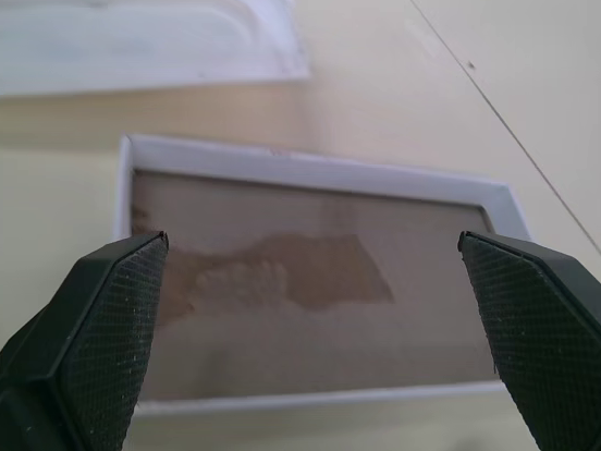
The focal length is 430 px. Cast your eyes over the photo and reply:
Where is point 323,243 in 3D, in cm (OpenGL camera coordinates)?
(1.0, -0.7, -18.2)

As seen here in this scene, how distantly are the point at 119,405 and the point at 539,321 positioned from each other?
0.235 feet

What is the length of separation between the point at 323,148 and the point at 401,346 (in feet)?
0.329

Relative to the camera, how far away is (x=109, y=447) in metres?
0.067

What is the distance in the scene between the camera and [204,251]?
0.160 meters

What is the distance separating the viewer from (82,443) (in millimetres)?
59

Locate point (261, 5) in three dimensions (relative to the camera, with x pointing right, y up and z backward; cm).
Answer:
(-2.4, 13.5, -25.9)

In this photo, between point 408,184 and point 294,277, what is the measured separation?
3.20 inches

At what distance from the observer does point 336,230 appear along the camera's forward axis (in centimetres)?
18.9

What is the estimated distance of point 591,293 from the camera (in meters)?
0.068

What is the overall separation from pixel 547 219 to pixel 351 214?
0.416 ft

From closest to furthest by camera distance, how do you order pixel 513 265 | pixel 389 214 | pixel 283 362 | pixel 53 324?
pixel 53 324
pixel 513 265
pixel 283 362
pixel 389 214

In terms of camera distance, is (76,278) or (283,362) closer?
(76,278)

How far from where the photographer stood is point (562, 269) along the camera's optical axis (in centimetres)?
7.3

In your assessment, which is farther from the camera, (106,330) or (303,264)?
(303,264)

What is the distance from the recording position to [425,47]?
306 millimetres

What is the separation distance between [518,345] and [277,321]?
91 millimetres

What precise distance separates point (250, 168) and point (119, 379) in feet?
0.408

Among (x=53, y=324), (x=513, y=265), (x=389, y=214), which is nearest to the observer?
(x=53, y=324)

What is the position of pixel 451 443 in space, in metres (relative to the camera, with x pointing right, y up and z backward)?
(0.049, -0.071, -0.143)

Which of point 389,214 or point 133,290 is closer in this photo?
point 133,290

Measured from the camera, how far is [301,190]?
0.635 feet

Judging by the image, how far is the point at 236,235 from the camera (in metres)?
0.169
